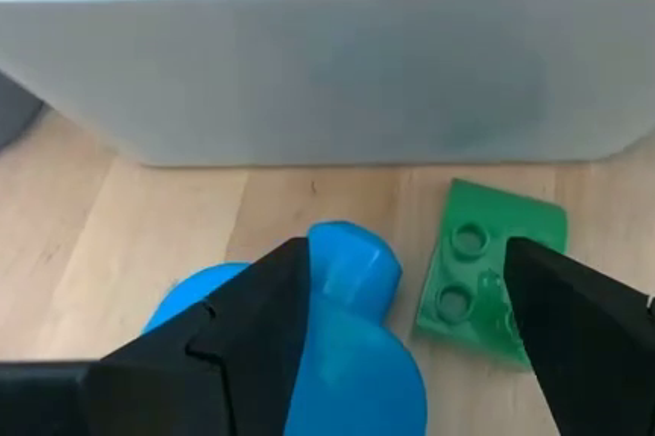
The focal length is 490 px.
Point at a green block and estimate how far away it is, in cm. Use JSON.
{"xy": [485, 276], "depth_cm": 11.8}
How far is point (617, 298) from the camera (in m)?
0.074
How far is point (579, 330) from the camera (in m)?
0.076
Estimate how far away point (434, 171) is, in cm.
13.3
